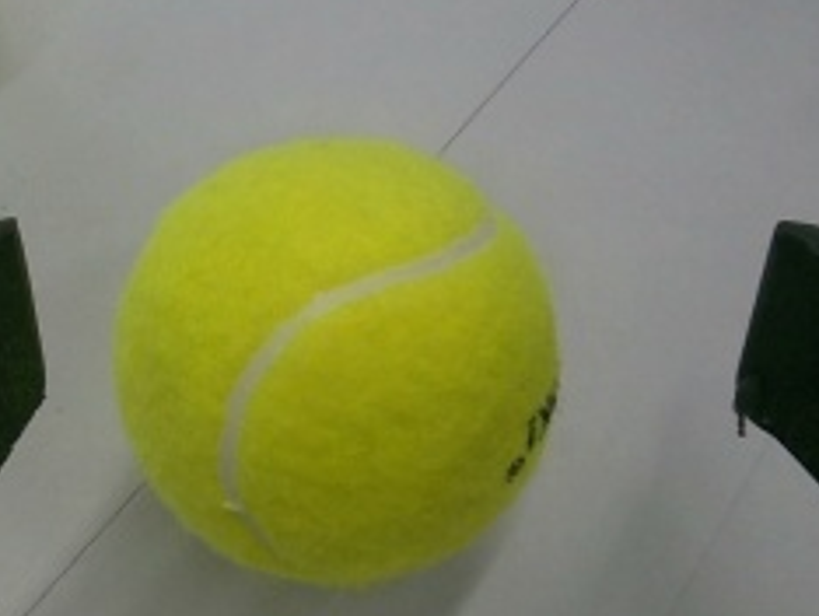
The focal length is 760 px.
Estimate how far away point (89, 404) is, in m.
0.142
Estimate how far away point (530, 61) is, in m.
0.180
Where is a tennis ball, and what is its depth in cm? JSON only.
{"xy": [341, 355], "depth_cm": 8.7}
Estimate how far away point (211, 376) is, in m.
0.091
